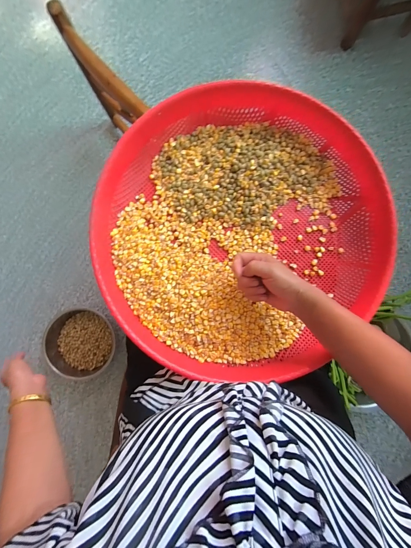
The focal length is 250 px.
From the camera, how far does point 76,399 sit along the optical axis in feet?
2.703

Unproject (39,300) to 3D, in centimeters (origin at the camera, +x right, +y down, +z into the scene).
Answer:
(-56.2, 9.0, 83.4)

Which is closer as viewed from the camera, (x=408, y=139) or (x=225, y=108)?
(x=225, y=108)

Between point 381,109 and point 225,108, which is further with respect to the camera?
point 381,109

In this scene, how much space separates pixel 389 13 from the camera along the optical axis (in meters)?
0.812

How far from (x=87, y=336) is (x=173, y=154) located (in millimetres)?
625

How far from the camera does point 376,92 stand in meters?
0.876

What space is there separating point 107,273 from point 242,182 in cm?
27.4

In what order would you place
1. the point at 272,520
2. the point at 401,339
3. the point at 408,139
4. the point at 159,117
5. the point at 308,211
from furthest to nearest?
the point at 408,139
the point at 401,339
the point at 308,211
the point at 159,117
the point at 272,520

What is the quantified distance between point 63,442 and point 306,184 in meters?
1.013

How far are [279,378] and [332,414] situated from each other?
86 mm

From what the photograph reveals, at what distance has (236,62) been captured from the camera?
88.1cm

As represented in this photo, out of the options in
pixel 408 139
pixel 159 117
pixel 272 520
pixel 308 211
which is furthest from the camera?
pixel 408 139

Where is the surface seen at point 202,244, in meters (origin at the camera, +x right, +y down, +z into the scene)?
(-0.005, -0.052, 0.435)

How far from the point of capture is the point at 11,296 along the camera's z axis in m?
0.835

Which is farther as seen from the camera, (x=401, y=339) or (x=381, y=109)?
(x=381, y=109)

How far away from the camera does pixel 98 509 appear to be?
7.62 inches

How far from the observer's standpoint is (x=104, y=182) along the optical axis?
376 mm

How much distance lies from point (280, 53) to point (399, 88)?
44.0cm

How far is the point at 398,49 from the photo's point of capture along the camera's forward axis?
868 mm

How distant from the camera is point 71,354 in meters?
0.786

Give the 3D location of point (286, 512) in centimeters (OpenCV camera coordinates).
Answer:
(5.7, 16.8, 17.4)

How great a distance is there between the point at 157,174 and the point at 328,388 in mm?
467
